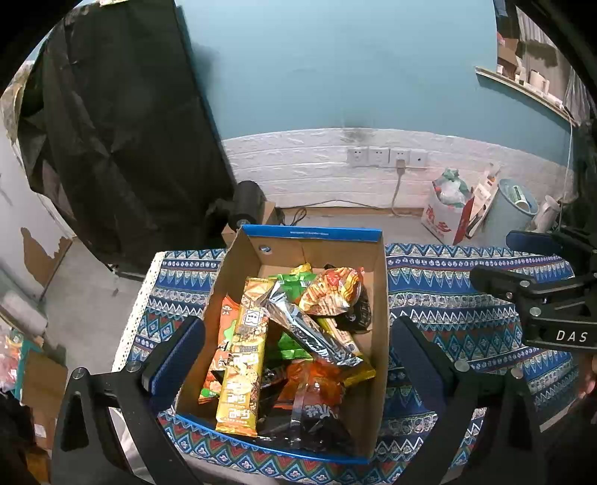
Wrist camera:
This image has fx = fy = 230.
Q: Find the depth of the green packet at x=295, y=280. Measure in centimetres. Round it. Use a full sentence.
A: The z-distance from the camera to the green packet at x=295, y=280 is 34 centimetres.
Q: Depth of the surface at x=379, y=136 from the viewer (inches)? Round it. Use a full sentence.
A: The distance between the lens and the surface at x=379, y=136 is 29 inches.
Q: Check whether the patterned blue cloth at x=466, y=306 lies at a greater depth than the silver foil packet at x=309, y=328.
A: yes
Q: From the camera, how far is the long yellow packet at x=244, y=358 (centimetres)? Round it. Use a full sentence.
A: The z-distance from the camera to the long yellow packet at x=244, y=358 is 23 centimetres.
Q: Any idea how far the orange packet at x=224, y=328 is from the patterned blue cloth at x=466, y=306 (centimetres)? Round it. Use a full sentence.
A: The patterned blue cloth at x=466, y=306 lies at a distance from the orange packet at x=224, y=328 of about 41 centimetres.
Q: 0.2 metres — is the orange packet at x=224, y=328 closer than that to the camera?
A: no
